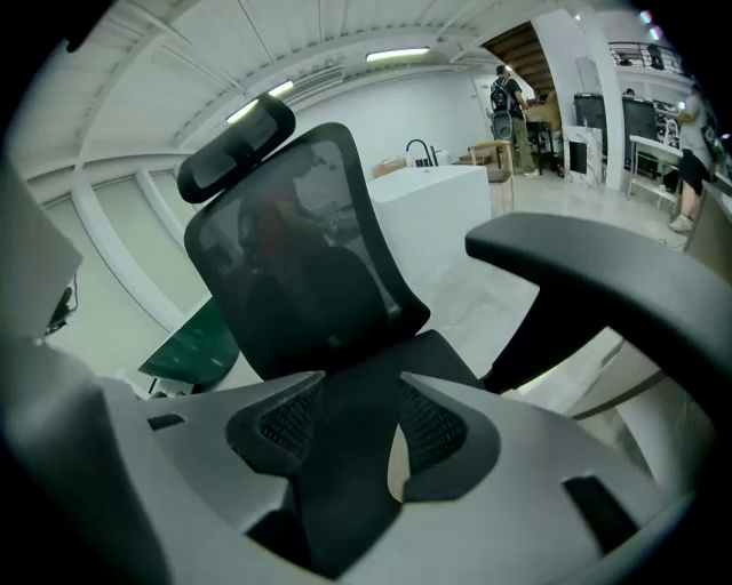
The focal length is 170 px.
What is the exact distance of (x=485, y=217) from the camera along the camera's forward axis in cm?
105.1

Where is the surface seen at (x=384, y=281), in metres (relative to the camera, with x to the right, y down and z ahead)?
(0.041, -0.017, 0.397)

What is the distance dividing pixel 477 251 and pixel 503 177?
158.2cm

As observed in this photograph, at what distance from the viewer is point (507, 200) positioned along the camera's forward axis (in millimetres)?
1287

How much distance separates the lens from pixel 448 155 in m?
3.300

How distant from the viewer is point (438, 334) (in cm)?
37.8

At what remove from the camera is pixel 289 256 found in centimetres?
38.9

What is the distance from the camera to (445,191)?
3.020 ft

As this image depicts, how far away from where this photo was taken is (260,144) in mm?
312

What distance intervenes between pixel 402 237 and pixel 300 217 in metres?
0.789

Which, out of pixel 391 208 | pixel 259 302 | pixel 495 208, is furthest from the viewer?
pixel 495 208

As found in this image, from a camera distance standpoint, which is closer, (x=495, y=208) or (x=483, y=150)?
(x=495, y=208)

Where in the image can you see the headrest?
(235, 142)

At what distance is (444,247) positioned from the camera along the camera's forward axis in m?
1.134

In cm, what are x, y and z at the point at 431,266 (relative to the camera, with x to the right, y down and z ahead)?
(46.7, -16.1, 120.3)

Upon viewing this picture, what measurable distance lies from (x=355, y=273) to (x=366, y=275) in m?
0.027

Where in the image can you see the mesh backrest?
(303,269)

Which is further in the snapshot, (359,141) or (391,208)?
(359,141)

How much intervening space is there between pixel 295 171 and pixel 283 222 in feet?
0.416
